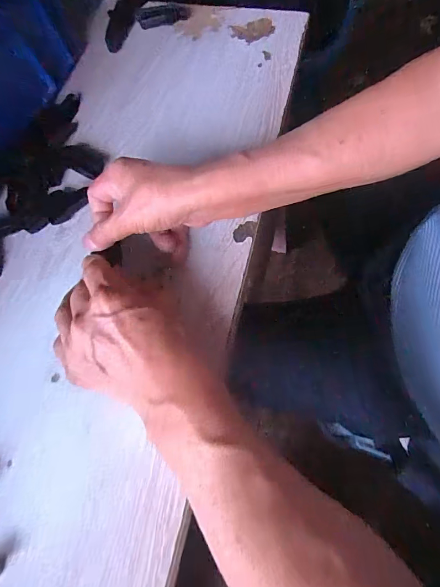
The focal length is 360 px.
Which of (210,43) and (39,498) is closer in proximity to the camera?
(39,498)

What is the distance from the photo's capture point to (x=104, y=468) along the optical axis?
0.329m

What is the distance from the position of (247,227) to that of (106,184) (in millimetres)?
135

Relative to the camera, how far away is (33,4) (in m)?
0.395

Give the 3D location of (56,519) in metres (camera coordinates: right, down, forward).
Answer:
(-0.116, 0.157, 0.323)

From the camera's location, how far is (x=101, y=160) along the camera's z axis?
410mm

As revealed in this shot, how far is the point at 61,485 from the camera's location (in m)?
0.329

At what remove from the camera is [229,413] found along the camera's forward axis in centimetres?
27.4

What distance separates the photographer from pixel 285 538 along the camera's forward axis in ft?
0.740

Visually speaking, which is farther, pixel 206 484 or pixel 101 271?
pixel 101 271

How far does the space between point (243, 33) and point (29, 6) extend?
256 millimetres

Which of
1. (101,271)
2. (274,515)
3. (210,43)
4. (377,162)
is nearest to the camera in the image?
(274,515)

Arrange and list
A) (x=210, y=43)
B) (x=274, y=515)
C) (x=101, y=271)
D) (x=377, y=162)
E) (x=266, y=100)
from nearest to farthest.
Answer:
(x=274, y=515) < (x=377, y=162) < (x=101, y=271) < (x=266, y=100) < (x=210, y=43)

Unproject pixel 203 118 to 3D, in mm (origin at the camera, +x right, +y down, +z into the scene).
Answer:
(-18, -218, 413)

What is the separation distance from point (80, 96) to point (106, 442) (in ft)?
1.281

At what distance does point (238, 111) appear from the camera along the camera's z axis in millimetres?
406

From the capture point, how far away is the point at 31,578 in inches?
12.46

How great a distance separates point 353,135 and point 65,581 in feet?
1.256

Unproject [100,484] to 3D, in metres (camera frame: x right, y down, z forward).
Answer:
(-0.087, 0.138, 0.326)

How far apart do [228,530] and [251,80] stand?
0.439 m

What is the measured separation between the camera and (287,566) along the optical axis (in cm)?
21.7

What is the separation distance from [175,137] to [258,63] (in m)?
0.150

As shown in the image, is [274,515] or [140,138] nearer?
[274,515]
